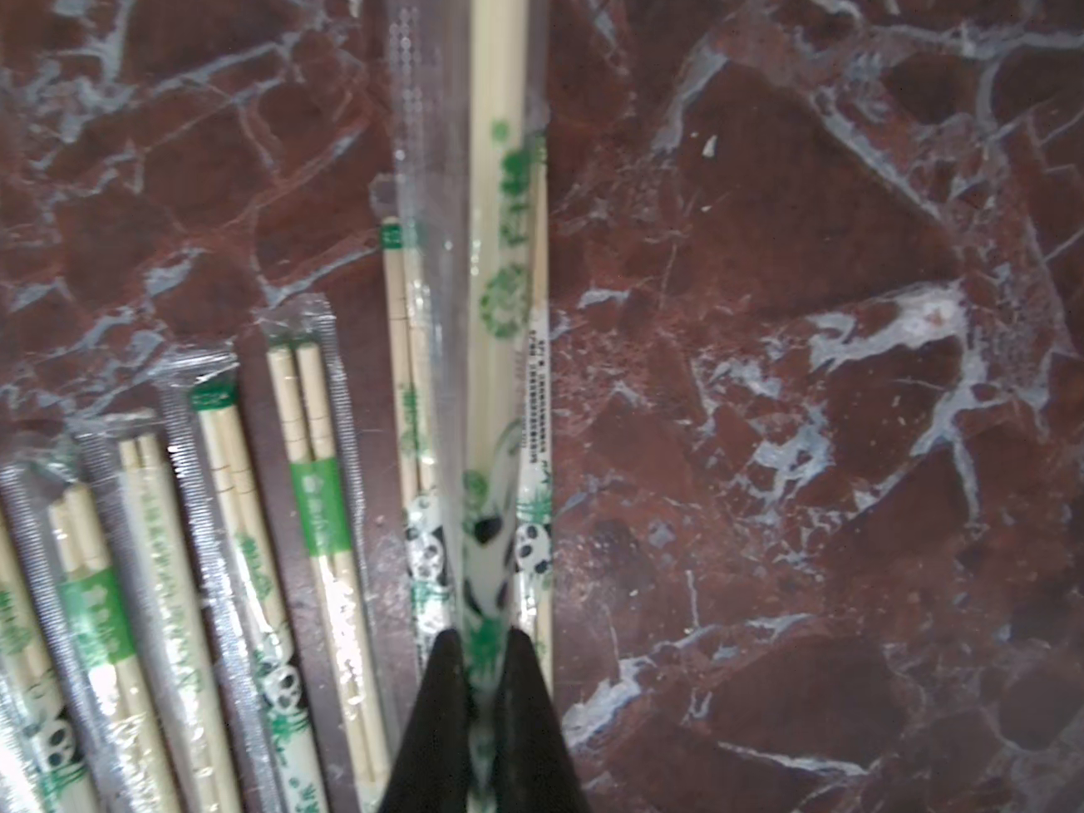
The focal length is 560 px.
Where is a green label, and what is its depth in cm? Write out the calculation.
Pixel: (315, 480)
Edges: (313, 462), (329, 553)
Size in the image = √((329 − 313)² + (553 − 462)²) = 92 px
Real size ≈ 2.6 cm
Depth = focal length × real size ÷ size in the image = 560 × 2.6 ÷ 92 = 15.8 cm
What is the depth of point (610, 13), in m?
0.149
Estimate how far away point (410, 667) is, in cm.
17.2
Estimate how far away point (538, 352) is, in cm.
15.7
